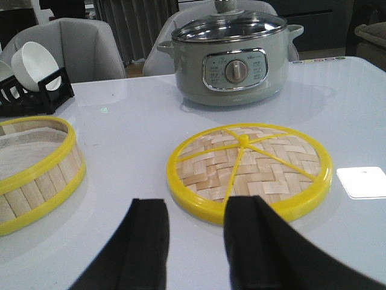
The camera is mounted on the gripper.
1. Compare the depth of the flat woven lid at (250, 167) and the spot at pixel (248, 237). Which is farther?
the flat woven lid at (250, 167)
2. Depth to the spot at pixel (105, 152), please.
about 517 millimetres
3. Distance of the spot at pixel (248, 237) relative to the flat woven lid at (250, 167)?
about 286 millimetres
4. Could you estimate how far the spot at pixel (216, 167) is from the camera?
about 380 millimetres
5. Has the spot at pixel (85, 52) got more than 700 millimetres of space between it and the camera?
yes
